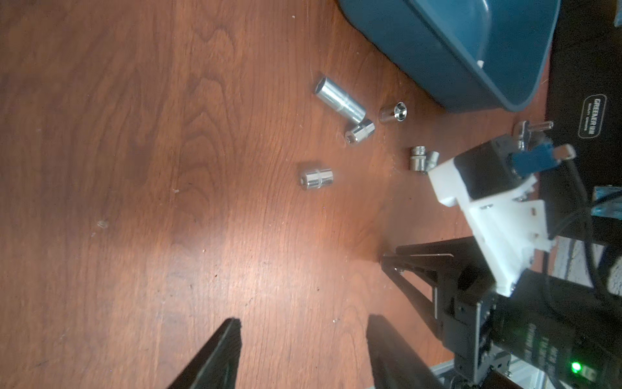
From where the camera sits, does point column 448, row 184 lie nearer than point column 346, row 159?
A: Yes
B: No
A
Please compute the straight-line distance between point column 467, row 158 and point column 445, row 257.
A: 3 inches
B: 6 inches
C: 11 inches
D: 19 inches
A
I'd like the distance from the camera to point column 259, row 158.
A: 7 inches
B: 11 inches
A
